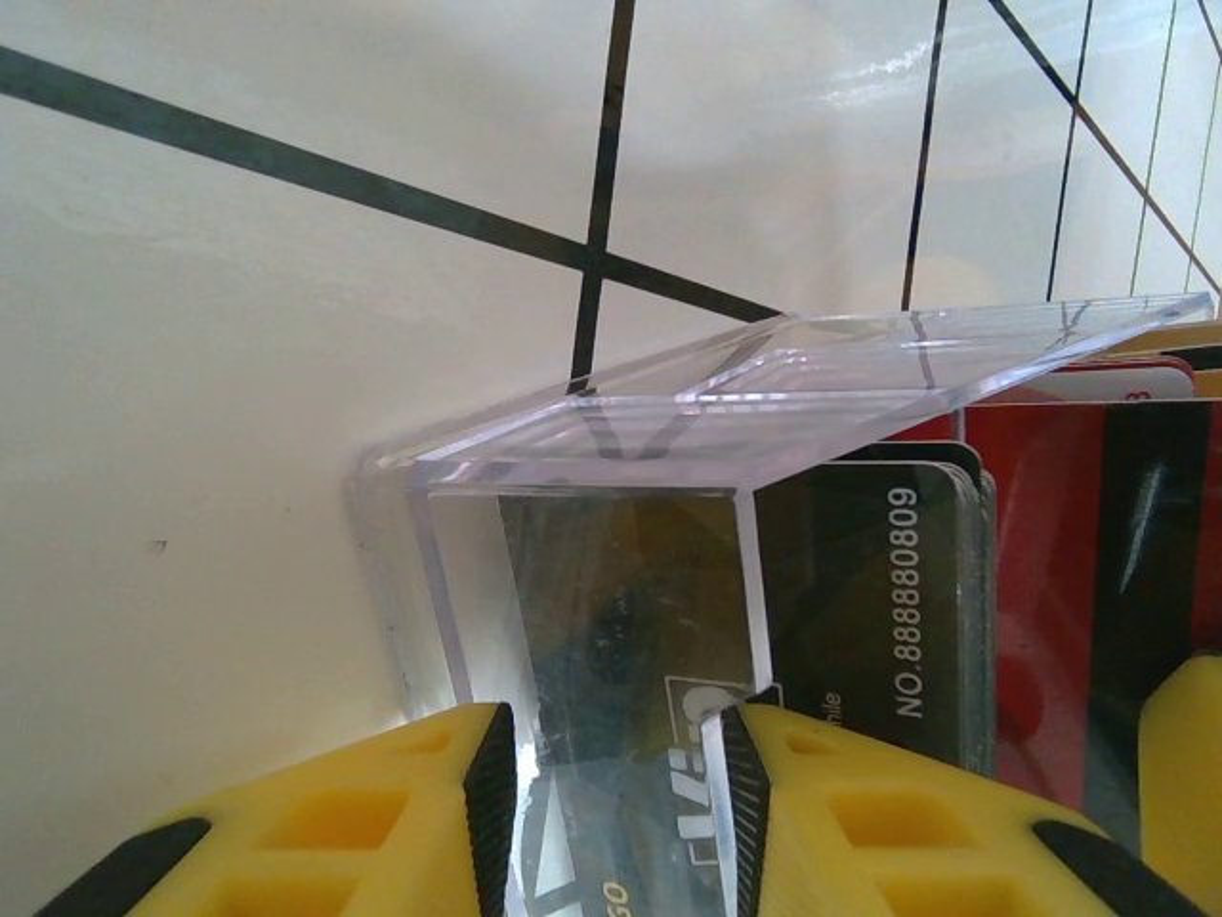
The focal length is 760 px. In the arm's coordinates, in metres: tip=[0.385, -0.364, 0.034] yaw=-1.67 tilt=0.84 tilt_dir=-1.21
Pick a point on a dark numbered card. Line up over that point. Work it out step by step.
Dark numbered card: pixel (898, 593)
Going straight down, the gripper lands at: (500, 680)
Error right in the image ≈ 0.013 m
Error up in the image ≈ 0.022 m
Image right, in the arm's axes = (cos(yaw), sin(yaw)) = (cos(-1.67), sin(-1.67)) = (-0.099, -0.995)
Image up, in the arm's axes = (-sin(yaw), cos(yaw)) = (0.995, -0.099)
Move = error right · image right + error up · image up = 0.013 · (-0.099, -0.995) + 0.022 · (0.995, -0.099) = (0.021, -0.015) m
Target = tip + move = (0.385, -0.364) + (0.021, -0.015) = (0.406, -0.379) m
Distance to move = √(0.021² + (-0.015)²) = 0.026 m
Lined up to begin with (within 0.02 m)? 0.026 ≥ 0.02, so no
